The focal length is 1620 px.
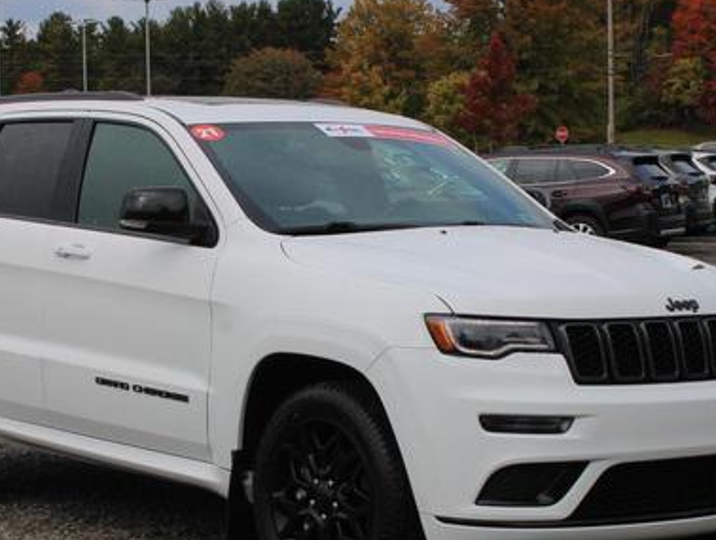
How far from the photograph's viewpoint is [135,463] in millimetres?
6126

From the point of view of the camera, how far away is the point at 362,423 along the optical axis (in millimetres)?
5227

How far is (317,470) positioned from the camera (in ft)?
17.9

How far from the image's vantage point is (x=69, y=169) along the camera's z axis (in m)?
6.76

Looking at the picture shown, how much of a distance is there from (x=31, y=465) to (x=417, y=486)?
3.76 metres

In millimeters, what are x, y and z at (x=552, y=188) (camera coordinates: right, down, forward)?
(2987, -1254, 24992)

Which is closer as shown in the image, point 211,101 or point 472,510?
point 472,510

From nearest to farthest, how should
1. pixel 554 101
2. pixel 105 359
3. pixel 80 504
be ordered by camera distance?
pixel 105 359
pixel 80 504
pixel 554 101

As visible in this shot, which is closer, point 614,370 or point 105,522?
point 614,370

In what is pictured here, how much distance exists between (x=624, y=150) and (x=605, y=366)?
21.0 metres

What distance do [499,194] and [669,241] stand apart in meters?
23.7

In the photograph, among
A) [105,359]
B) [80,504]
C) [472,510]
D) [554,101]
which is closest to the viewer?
[472,510]

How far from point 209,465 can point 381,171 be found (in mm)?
1425

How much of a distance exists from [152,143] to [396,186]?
99 centimetres

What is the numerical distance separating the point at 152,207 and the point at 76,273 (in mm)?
693

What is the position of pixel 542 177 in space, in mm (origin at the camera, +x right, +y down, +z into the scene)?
(2891, -1454, 25425)

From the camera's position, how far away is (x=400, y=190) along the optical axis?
6.44 metres

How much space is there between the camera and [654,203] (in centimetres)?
2473

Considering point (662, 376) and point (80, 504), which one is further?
point (80, 504)

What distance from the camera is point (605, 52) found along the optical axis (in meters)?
62.9

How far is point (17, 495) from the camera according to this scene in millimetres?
7580

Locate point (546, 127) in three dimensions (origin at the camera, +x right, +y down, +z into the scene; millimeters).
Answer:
(7117, -5368, 61318)

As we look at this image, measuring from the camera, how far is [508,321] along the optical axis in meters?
5.08
